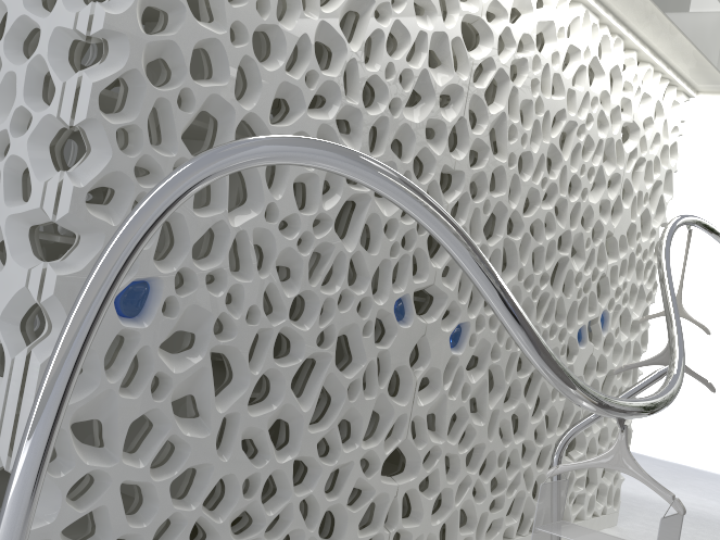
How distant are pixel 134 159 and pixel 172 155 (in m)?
0.15

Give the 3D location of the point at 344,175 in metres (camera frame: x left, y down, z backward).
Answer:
(0.03, -0.19, -1.93)

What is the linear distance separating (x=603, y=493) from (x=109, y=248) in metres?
5.49

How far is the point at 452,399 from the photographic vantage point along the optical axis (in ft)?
15.4

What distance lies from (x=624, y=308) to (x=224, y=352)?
3725 millimetres

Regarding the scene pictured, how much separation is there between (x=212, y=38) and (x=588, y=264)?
3.41m

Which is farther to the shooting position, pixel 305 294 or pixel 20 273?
pixel 305 294

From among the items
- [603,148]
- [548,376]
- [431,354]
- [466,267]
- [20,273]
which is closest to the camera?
[466,267]

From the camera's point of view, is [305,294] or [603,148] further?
[603,148]

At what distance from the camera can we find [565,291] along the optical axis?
5678 mm

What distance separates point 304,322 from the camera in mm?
3734

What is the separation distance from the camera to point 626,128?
618 cm

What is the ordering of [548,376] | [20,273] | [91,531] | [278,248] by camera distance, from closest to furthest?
[548,376]
[20,273]
[91,531]
[278,248]

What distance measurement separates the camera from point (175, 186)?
1.80m

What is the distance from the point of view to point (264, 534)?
374cm

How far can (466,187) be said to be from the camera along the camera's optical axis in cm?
452

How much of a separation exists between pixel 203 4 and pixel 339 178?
0.89m

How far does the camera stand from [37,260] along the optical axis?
290 centimetres

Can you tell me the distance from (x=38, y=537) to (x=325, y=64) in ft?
6.42

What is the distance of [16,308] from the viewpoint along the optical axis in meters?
2.89

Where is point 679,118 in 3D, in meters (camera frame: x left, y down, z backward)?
(-2.26, -1.07, -6.74)

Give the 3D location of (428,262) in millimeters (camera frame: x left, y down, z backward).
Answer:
(-310, -34, -4341)

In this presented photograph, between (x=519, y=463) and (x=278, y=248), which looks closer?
(x=278, y=248)
